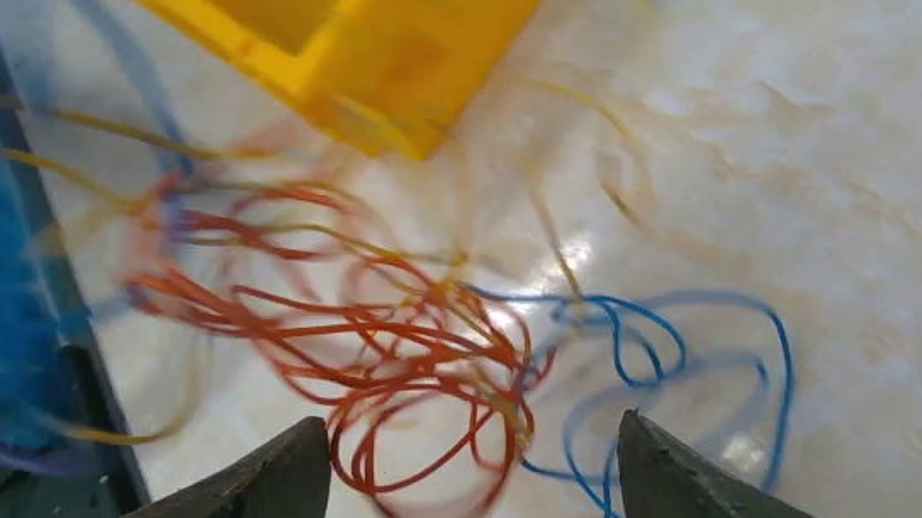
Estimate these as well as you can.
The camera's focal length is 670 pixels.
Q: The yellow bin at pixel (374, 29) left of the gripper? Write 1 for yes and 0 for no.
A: 1
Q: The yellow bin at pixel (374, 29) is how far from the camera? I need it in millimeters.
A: 214 millimeters
